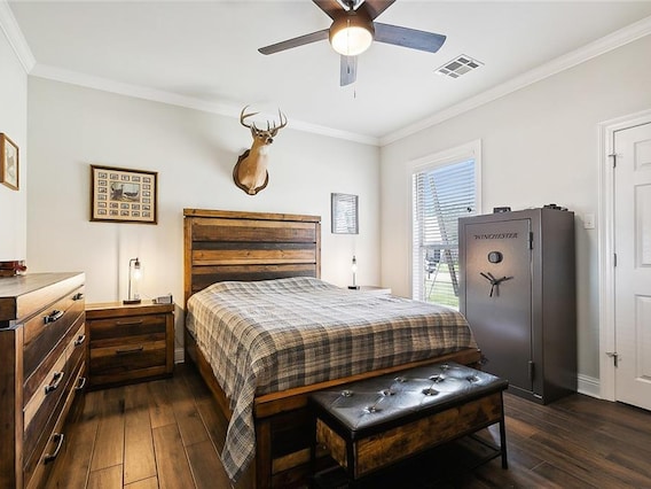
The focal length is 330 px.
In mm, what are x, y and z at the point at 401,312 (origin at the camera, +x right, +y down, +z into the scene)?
(519, 468, 2305)

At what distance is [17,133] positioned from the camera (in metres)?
2.63

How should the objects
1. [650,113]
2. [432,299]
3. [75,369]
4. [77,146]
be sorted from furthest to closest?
1. [432,299]
2. [77,146]
3. [650,113]
4. [75,369]

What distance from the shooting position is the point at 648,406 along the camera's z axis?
2.53 meters

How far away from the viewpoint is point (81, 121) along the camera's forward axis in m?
3.09

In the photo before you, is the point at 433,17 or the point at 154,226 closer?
the point at 433,17

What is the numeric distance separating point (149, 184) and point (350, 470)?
3.18 meters

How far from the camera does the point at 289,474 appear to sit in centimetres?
165

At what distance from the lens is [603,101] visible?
9.17 feet

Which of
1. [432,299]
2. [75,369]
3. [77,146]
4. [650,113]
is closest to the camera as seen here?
[75,369]

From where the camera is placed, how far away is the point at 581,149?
2918mm

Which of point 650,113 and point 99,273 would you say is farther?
point 99,273

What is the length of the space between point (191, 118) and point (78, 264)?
1.89 meters

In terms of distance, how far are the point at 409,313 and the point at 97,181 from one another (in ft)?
10.1

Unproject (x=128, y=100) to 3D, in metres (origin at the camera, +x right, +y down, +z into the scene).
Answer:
(-2.01, -1.47, 3.31)

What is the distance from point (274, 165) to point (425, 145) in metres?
1.97

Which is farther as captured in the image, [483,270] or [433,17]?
[483,270]

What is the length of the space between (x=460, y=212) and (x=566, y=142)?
1236mm

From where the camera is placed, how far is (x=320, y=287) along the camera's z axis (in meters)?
3.77

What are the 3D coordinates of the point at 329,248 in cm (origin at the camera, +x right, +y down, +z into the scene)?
(5, 6, 456)

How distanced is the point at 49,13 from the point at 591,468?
4.45m

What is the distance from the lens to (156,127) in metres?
3.43

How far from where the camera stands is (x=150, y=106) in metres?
3.41
